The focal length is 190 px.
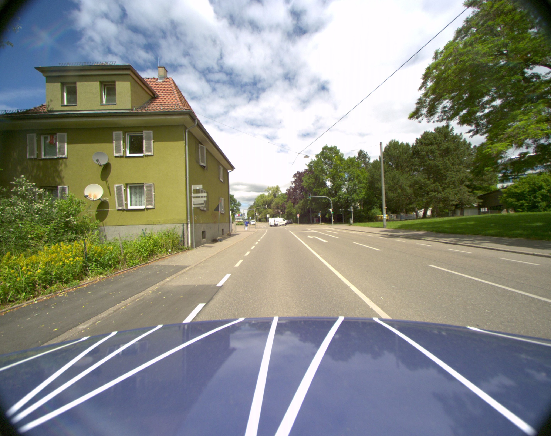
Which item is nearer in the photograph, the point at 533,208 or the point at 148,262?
the point at 148,262

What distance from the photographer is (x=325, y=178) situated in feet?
147

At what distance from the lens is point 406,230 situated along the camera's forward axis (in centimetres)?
1905

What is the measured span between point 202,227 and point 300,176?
65.7 m

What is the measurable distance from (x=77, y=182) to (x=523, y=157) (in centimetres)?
2717

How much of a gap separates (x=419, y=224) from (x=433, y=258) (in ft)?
58.1

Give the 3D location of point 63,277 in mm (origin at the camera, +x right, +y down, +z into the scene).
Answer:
(-5092, 1369, 4619)

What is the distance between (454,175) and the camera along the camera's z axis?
3080 cm

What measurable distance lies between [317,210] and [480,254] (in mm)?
40875

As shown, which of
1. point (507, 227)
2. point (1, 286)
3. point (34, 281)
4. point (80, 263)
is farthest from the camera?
point (507, 227)

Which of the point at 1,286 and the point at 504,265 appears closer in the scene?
the point at 1,286

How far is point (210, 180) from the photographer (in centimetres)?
1372

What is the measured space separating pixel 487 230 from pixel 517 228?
2059 mm

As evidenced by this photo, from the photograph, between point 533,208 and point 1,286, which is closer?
point 1,286

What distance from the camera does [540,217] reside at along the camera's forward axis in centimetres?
1664

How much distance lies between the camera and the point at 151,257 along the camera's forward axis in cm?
773

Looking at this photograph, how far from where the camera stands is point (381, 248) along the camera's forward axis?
9.74m

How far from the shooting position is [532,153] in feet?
42.8

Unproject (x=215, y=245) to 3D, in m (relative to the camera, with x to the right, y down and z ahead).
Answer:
(-4.07, 1.70, 12.96)

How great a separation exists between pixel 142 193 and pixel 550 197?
38.0 meters

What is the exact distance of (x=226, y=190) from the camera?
1830 cm

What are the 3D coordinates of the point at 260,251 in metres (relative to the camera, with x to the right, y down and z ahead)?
(-0.82, 1.67, 10.18)

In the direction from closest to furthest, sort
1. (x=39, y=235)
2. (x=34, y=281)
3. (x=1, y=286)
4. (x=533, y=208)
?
(x=1, y=286) → (x=34, y=281) → (x=39, y=235) → (x=533, y=208)
